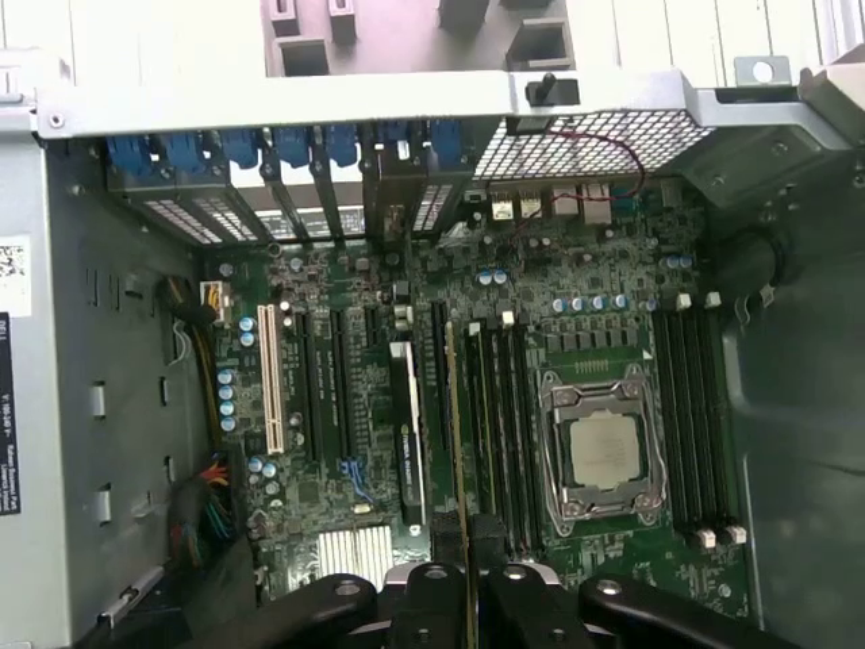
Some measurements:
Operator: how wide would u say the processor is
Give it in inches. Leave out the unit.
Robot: 1.8
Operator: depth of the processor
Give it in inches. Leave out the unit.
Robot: 13.0
